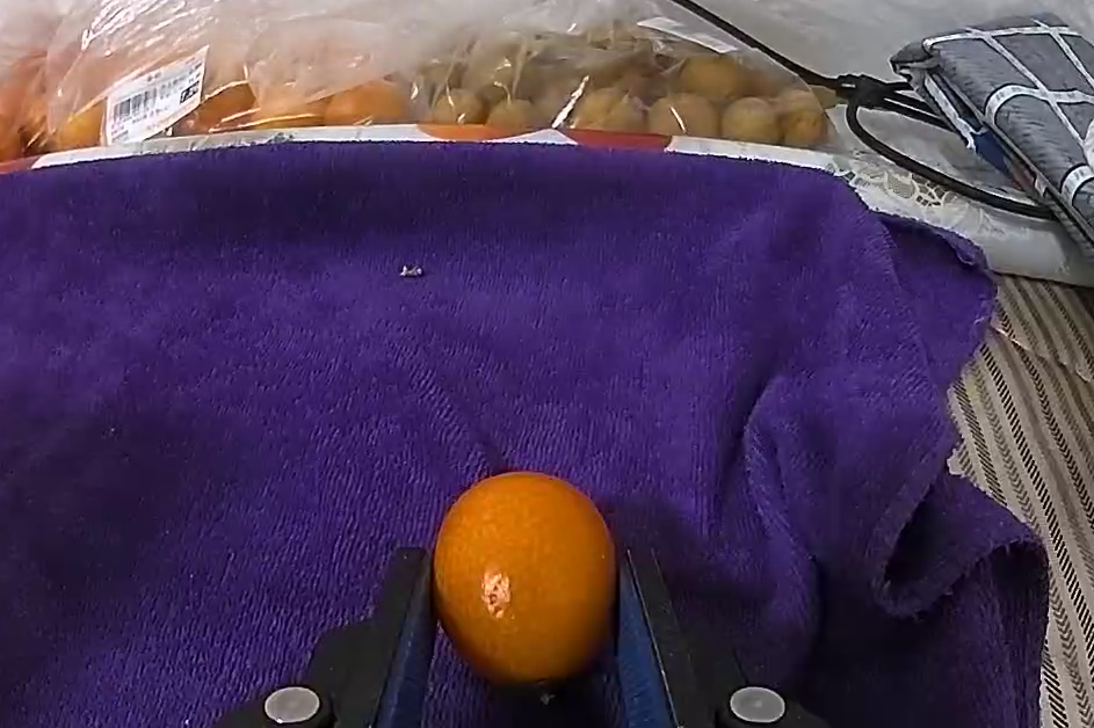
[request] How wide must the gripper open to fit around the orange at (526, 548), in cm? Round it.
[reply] 3 cm
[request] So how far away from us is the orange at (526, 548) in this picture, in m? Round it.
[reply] 0.11 m
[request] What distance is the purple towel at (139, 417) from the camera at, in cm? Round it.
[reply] 17 cm
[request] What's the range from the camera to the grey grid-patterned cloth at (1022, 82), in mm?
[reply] 185 mm
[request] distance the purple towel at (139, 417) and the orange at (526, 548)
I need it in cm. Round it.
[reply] 12 cm
